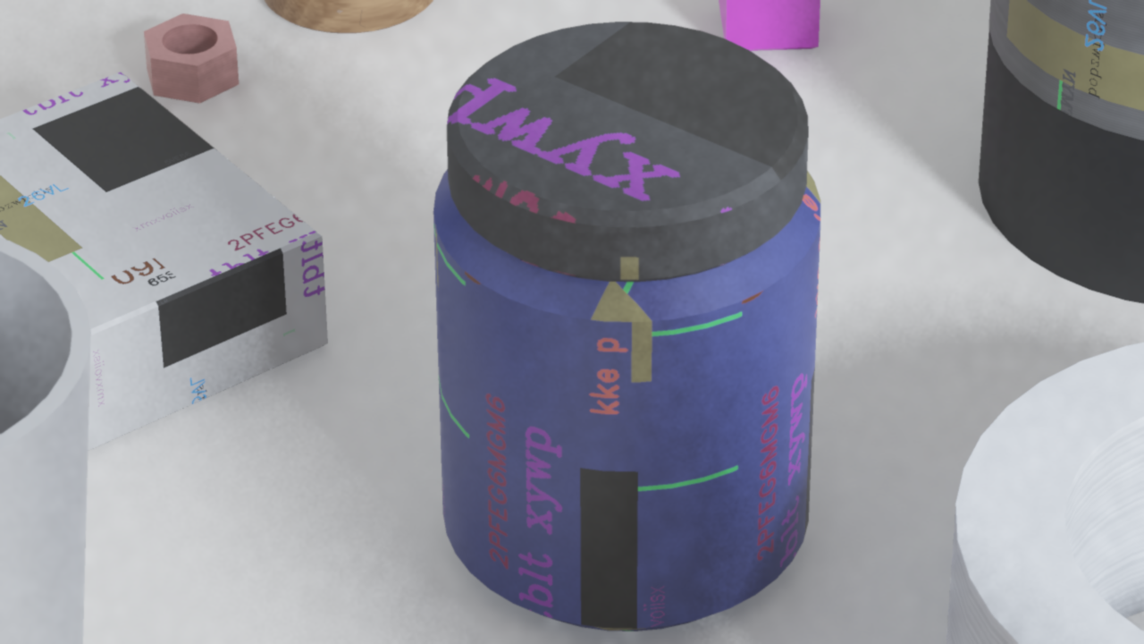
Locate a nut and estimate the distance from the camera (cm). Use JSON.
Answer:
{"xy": [191, 58], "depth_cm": 85.4}

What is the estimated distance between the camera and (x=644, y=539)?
2.282ft

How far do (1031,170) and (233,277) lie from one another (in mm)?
167

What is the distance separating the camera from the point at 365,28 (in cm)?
88.0

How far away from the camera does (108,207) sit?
77.7cm

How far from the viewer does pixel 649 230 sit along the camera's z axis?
65.8 cm

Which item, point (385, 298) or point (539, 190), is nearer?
point (539, 190)

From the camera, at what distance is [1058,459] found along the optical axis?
680 millimetres

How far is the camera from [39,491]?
1.990ft

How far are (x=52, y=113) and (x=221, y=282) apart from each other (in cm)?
7.0

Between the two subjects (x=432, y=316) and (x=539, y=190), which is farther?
(x=432, y=316)

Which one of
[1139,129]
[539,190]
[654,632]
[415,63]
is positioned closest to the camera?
[539,190]

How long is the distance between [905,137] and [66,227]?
0.190m

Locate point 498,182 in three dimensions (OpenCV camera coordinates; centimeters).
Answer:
(-1.3, -2.4, 66.6)

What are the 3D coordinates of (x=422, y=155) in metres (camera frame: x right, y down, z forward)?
(-0.033, -0.036, 0.842)

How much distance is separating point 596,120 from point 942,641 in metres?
0.119

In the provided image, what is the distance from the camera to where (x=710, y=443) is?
0.686 meters

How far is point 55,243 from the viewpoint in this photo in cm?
76.7
